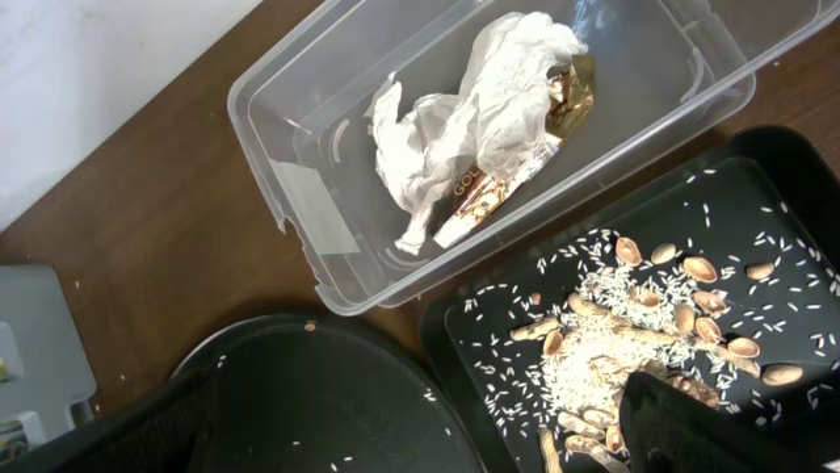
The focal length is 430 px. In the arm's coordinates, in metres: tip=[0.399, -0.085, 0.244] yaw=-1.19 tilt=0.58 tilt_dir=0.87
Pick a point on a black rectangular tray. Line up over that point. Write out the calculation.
Black rectangular tray: at (765, 171)
Where the gripper would land: (512, 305)
Offset right in the image ≈ 0.168 m
Offset up in the image ≈ 0.094 m
Image right, in the arm's axes = (cos(yaw), sin(yaw)) = (cos(-1.19), sin(-1.19)) = (0.372, -0.928)
Image up, in the arm's axes = (-sin(yaw), cos(yaw)) = (0.928, 0.372)
Move = offset right · image right + offset up · image up = 0.168 · (0.372, -0.928) + 0.094 · (0.928, 0.372) = (0.150, -0.121) m
New position = tip + move = (0.399, -0.085) + (0.150, -0.121) = (0.549, -0.206) m
Length of the move = √(0.150² + (-0.121)²) = 0.193 m
Lined up already (within 0.02 m)? 0.193 ≥ 0.02, so no
